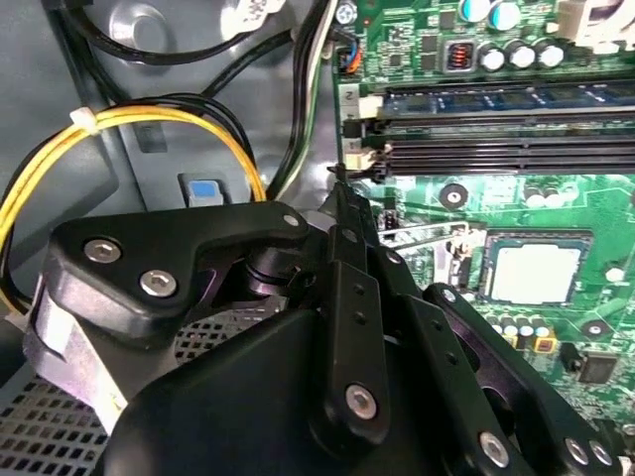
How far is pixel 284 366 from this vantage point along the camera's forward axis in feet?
0.242

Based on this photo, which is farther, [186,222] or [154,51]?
[154,51]

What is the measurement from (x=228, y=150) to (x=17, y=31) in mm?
88

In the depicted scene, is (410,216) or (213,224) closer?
(213,224)

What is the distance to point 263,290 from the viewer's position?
11.4 cm

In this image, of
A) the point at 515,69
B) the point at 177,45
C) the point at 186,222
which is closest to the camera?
the point at 186,222

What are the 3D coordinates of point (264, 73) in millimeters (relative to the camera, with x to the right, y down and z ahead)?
(-22, -68, 165)

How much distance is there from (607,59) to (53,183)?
209 millimetres

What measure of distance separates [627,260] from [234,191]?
0.185 meters

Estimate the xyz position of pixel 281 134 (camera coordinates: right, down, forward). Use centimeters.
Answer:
(-1.6, -4.5, 17.8)

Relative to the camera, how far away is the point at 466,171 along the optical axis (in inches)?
6.24

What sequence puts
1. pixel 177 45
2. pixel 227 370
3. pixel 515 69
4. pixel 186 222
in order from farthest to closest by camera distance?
pixel 177 45 → pixel 515 69 → pixel 186 222 → pixel 227 370

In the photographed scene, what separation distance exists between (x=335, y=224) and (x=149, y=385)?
79 millimetres

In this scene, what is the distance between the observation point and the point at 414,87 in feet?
0.476

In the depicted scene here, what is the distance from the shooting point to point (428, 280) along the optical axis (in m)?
0.196

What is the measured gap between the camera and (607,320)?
0.193m

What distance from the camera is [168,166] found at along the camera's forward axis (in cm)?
19.8

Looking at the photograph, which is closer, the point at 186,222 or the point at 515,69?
the point at 186,222

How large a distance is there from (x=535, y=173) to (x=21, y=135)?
194 millimetres

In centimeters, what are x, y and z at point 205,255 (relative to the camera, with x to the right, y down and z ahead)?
(-2.5, 0.5, 9.0)

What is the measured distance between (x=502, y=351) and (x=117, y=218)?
0.330ft

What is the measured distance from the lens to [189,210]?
9.6cm

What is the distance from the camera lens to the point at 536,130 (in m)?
0.148
